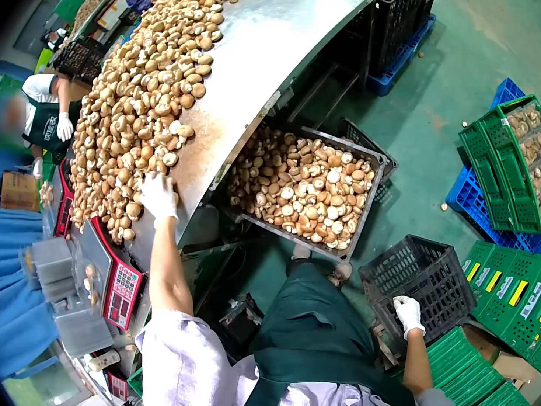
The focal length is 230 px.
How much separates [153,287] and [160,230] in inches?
6.23

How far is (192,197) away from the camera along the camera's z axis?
0.571 meters

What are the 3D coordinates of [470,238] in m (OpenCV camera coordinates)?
(1.152, 0.203, 0.921)

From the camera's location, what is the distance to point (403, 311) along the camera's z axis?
458 mm

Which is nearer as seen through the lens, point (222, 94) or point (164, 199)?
point (164, 199)

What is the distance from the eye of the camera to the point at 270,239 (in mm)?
1279

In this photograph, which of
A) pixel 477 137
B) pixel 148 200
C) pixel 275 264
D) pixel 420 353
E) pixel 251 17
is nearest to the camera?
pixel 420 353

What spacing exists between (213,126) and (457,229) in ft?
4.405

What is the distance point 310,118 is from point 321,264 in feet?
2.640

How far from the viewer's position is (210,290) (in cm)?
131.8

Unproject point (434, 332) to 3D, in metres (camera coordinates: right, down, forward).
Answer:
(0.593, 0.490, 0.575)

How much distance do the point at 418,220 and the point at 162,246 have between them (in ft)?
4.135

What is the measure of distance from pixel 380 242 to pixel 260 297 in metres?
0.798

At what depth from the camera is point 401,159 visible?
1103 mm

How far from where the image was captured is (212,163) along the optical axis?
1.836 feet

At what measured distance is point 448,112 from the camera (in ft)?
3.218

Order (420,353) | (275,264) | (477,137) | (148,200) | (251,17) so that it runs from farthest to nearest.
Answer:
(275,264) → (477,137) → (251,17) → (148,200) → (420,353)

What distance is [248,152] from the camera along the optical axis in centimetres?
88.2

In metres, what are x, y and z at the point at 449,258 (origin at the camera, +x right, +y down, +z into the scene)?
(0.604, 0.187, 0.579)

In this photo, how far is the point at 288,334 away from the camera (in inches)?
17.19

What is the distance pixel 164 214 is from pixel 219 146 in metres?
0.214

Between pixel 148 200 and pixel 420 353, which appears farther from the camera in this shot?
pixel 148 200

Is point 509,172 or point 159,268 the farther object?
point 509,172
